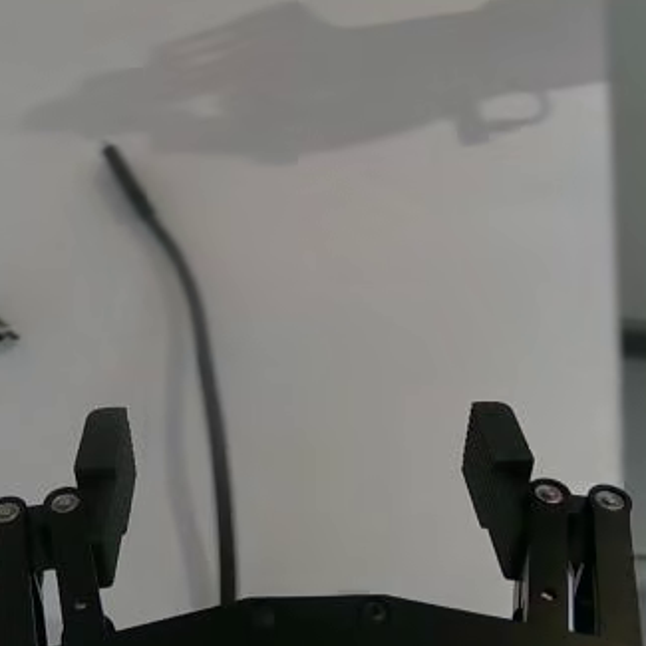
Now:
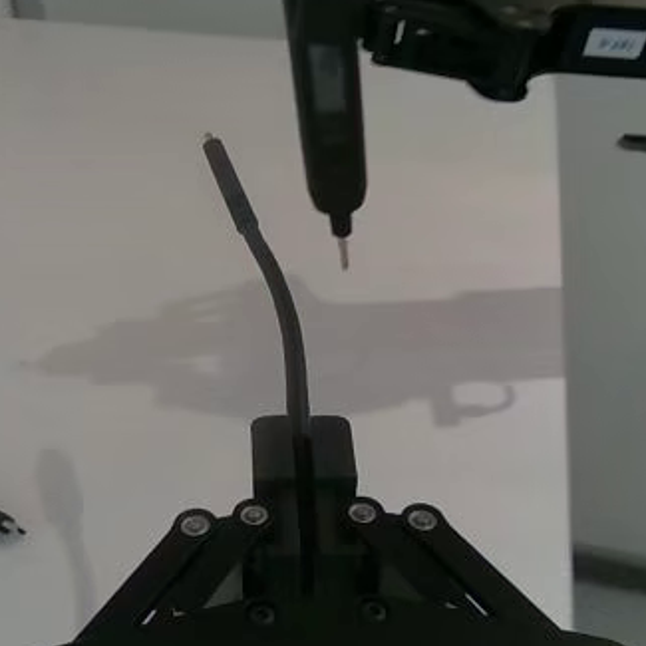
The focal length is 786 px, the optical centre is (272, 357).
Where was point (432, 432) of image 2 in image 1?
[459, 151]
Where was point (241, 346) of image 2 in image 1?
[243, 84]
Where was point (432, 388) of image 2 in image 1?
[457, 106]
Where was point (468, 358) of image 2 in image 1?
[497, 72]
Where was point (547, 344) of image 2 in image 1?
[587, 49]
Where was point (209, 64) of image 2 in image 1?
out of view
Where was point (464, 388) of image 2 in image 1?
[493, 102]
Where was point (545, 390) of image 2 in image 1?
[584, 99]
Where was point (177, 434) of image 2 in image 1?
[180, 178]
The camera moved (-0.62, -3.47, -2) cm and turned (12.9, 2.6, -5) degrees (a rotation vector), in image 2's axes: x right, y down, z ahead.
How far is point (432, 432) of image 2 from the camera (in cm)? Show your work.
In image 1: (459, 151)
Lens distortion: small
Without the rotation = (459, 151) rotated by (-12.9, -2.6, 5) degrees = (426, 348)
Parallax in y = 348 - 432 = -84 px
Pixels from centre = 348 - 357 = -9 px
Depth = (focal length * move down - pixels from centre * move ahead) / parallax = (786 * (-3.47) - (-9) * (-2)) / (-84) = (-2727.42 - 18) / (-84) = -2745.42 / (-84) = 32.7 cm
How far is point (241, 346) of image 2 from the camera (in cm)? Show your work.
In image 1: (243, 84)
Lens distortion: small
Without the rotation = (243, 84) rotated by (-12.9, -2.6, 5) degrees = (225, 267)
Parallax in y = 267 - 346 = -79 px
Pixels from centre = 267 - 357 = -90 px
Depth = (focal length * move down - pixels from centre * move ahead) / parallax = (786 * (-3.47) - (-90) * (-2)) / (-79) = (-2727.42 - 180) / (-79) = -2907.42 / (-79) = 36.8 cm
